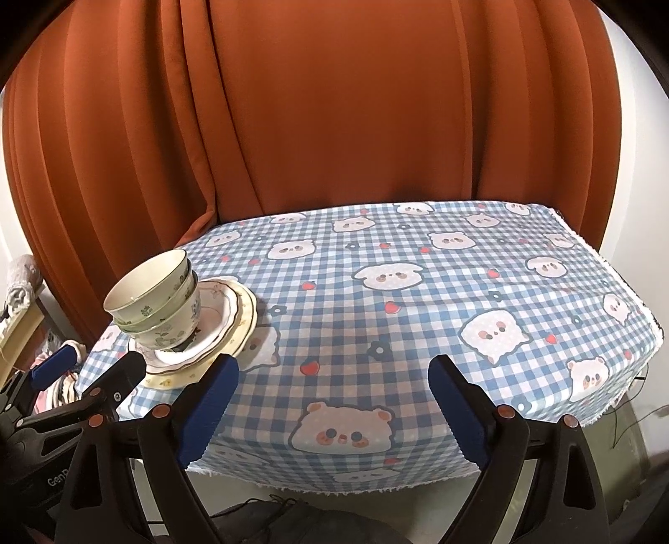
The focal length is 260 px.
**What's the distance between the bowls at 155,301 and the checked tablecloth at 418,293 (centimetres)? Tell me briefly.**
Roughly 35.0 cm in a straight line.

**What's the distance between pixel 251,382 and pixel 218,109 (centimetres)? Tell me briefly.**
Roughly 61.1 cm in a straight line.

**What's the distance between pixel 385,267 and pixel 111,304 (centimetres)? Tell me briefly.**
Roughly 42.3 cm in a straight line.

